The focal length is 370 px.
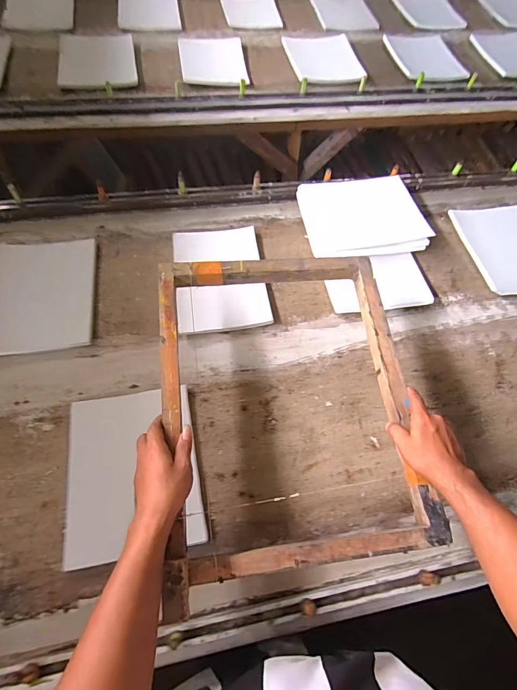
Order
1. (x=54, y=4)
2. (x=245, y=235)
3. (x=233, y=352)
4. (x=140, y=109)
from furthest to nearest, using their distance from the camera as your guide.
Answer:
(x=54, y=4)
(x=140, y=109)
(x=245, y=235)
(x=233, y=352)

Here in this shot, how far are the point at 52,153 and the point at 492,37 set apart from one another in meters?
1.537

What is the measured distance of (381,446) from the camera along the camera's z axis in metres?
0.693

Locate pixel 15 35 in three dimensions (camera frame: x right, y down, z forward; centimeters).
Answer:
(-70.9, -90.2, 109.0)

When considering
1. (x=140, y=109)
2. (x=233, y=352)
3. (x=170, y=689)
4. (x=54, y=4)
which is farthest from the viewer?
(x=54, y=4)

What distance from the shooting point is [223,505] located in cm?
63.1

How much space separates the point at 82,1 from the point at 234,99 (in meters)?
0.669

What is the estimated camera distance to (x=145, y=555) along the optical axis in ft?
1.393

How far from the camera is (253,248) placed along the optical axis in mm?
862

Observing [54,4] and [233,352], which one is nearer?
[233,352]

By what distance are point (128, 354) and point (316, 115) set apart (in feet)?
2.920

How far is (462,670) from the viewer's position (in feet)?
1.554

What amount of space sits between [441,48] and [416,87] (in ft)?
0.891

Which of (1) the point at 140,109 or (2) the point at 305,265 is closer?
(2) the point at 305,265

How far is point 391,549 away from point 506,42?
64.21 inches

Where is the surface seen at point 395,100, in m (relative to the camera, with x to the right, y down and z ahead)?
(0.413, -0.737, 1.127)

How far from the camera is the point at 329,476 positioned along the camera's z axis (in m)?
0.663

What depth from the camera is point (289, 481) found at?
25.82 inches

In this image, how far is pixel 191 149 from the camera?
1.439 meters

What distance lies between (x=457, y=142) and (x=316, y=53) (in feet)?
2.545

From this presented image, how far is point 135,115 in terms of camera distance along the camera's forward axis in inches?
40.66

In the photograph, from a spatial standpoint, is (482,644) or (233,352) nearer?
(482,644)

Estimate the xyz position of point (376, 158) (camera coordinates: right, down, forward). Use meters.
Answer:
(0.480, -0.757, 1.517)
